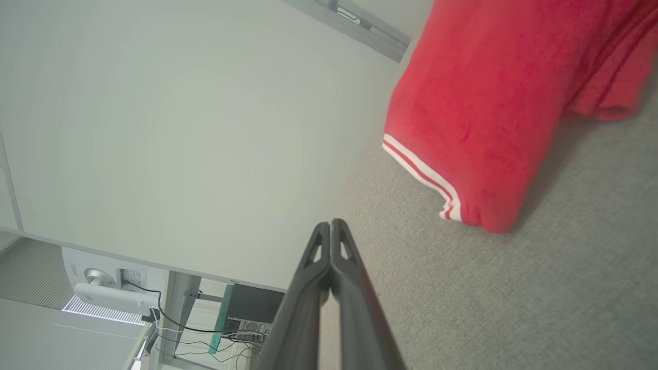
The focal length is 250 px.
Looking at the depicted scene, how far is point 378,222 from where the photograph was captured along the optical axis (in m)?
0.296

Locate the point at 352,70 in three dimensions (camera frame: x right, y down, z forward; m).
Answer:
(0.065, -0.368, 0.689)

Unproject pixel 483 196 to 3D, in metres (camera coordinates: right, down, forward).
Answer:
(0.093, -0.005, 0.151)

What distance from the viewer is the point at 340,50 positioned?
66.5 cm

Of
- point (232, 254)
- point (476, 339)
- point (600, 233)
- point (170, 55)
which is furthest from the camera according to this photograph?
point (232, 254)

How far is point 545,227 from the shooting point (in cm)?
13.6

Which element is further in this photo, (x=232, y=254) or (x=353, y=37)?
(x=232, y=254)

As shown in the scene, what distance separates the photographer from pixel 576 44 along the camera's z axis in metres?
0.116

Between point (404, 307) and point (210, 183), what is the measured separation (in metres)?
0.772

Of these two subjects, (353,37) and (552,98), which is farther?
(353,37)

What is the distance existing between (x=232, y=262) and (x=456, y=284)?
0.958m

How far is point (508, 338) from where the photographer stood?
0.142 m

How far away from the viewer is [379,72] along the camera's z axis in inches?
27.25

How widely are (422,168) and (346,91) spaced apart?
59.5 cm

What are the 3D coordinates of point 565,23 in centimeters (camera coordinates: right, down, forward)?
(11.6, -8.9, 11.7)

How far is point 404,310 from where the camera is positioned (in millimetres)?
220

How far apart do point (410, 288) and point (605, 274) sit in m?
0.129

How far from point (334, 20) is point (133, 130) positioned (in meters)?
0.637

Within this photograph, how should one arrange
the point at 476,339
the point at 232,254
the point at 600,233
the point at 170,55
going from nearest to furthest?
1. the point at 600,233
2. the point at 476,339
3. the point at 170,55
4. the point at 232,254

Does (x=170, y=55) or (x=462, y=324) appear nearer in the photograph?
(x=462, y=324)

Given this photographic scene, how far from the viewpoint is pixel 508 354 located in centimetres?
14.0

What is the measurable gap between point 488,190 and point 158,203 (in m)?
0.953

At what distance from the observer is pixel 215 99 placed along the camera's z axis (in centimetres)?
70.7
